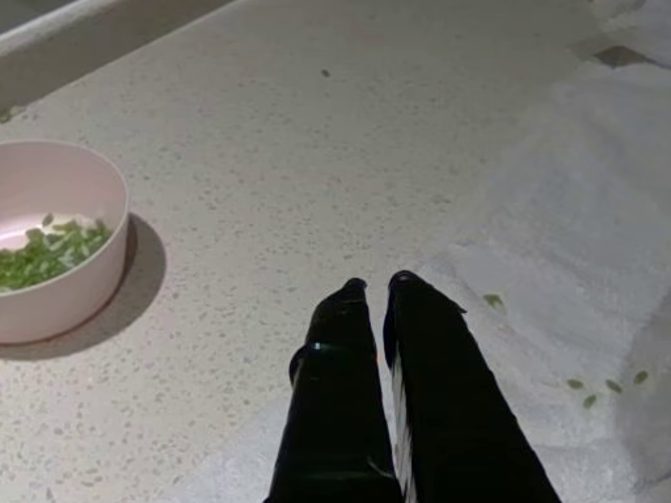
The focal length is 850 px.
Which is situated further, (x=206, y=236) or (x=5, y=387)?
(x=206, y=236)

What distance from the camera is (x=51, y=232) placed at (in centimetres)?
46.7

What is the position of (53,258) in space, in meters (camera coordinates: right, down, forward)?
(-0.149, 0.005, 0.441)

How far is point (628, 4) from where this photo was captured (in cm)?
56.9

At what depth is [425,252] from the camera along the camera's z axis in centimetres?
45.5

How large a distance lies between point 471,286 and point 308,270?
0.086 meters

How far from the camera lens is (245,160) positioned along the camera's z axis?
1.710ft

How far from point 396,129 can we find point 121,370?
24.4 centimetres

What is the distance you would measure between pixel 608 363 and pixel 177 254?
0.754 feet

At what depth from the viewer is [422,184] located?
0.504 meters

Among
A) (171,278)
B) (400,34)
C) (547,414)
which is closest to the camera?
(547,414)

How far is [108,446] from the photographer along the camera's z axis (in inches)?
14.41

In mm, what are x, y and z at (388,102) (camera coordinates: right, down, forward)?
(33, -96, 569)

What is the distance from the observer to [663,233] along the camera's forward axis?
0.461 m

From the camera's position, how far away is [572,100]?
0.555 meters

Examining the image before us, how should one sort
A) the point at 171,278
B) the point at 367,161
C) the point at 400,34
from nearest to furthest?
the point at 171,278 < the point at 367,161 < the point at 400,34

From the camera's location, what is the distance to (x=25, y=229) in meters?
0.469

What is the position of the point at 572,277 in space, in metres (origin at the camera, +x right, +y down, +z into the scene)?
(0.121, 0.014, 0.439)

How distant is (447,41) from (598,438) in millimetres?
352

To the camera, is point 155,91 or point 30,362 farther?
point 155,91

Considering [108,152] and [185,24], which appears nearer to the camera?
[108,152]

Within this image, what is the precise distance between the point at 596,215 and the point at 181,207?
23.5 cm
